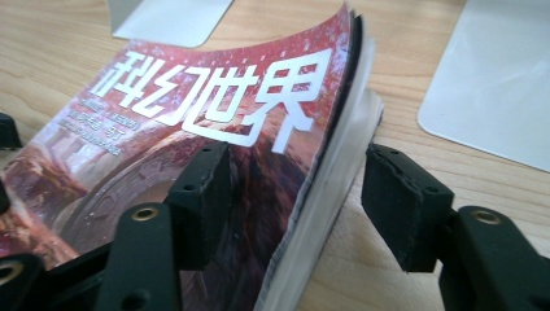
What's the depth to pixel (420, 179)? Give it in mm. 75 mm.
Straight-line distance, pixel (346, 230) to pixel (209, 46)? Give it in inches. Roughly 5.9 in in a straight line.
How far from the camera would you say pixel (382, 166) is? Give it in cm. The depth is 8.6 cm.
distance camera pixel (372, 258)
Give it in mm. Somewhere near 112 mm.
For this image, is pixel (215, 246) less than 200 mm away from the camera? Yes
